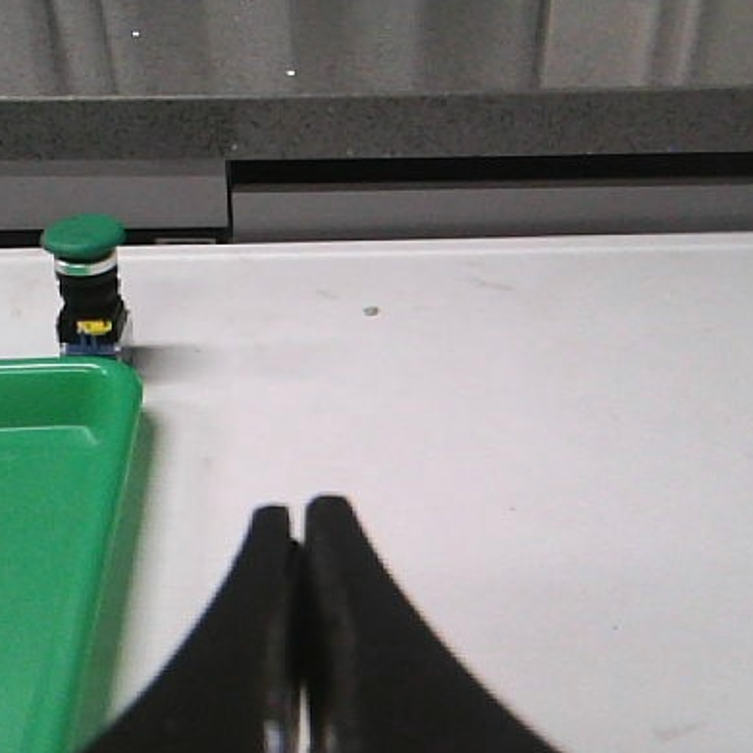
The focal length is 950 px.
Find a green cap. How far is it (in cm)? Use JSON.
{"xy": [79, 239], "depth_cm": 42.9}
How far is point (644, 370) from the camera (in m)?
0.466
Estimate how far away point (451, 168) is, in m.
0.600
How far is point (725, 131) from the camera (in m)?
0.564
